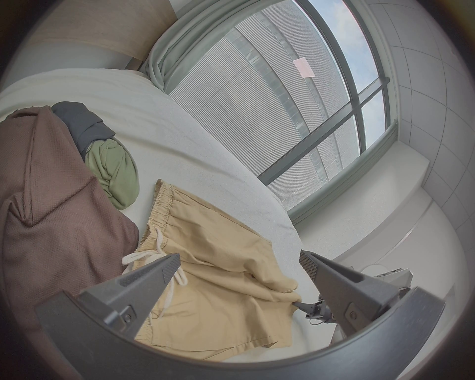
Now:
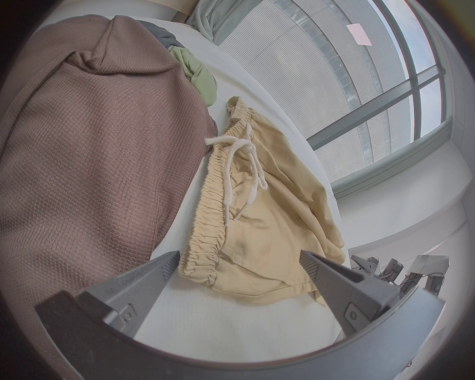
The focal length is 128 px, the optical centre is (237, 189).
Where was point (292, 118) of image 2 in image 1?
[243, 158]
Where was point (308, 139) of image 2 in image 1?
[263, 174]
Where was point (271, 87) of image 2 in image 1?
[220, 132]
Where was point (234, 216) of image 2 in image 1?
[157, 315]
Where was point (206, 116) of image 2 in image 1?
[122, 230]
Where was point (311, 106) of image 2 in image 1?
[259, 145]
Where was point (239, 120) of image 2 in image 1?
[151, 230]
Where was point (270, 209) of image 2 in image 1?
[197, 293]
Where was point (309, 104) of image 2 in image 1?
[257, 144]
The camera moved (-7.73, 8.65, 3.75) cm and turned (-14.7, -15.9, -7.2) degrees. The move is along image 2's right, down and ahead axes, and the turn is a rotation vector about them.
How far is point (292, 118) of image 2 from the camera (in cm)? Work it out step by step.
Same point in image 1: (243, 158)
Lens distortion: too large to triangulate
Depth ≈ 113.5 cm
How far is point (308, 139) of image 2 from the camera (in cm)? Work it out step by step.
Same point in image 1: (263, 174)
Lens distortion: too large to triangulate
Depth ≈ 127.5 cm
